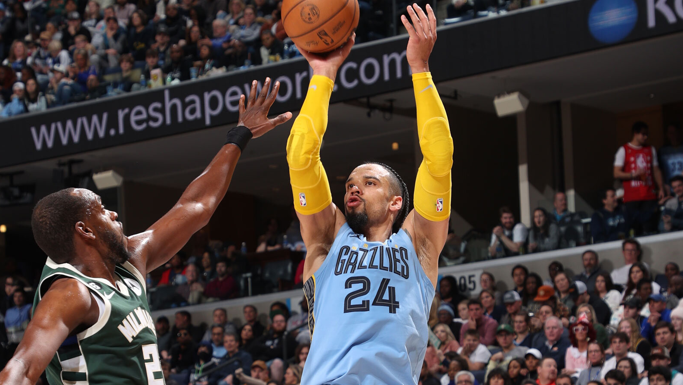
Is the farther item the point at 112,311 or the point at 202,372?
the point at 202,372

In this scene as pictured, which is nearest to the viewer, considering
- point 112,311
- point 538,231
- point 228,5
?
point 112,311

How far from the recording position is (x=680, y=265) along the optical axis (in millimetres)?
12465

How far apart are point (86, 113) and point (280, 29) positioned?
147 inches

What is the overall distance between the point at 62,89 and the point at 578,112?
327 inches

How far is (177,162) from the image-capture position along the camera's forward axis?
18252 mm

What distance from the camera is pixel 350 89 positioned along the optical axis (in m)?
13.9

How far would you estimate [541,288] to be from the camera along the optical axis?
1163 cm

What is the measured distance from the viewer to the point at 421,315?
168 inches

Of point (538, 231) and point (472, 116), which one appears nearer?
point (538, 231)

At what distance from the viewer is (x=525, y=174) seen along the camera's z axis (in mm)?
15699

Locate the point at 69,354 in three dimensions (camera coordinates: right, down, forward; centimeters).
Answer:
(-103, 61, 375)

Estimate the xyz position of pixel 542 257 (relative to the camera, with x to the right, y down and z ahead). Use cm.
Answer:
(270, 87, 1337)

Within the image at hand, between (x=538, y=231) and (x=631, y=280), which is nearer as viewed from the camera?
(x=631, y=280)

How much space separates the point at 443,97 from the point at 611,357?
6.34 metres

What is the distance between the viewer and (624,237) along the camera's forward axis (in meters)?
12.7

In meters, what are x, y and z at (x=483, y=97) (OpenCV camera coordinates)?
(2.18, -1.45, 15.28)

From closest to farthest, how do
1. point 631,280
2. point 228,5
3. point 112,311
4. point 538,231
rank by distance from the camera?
point 112,311, point 631,280, point 538,231, point 228,5

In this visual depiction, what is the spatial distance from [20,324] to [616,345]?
32.2 feet

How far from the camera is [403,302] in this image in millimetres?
4194

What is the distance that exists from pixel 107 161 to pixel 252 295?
13.6 ft

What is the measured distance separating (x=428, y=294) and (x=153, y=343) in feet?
4.05

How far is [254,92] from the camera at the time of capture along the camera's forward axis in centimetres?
521
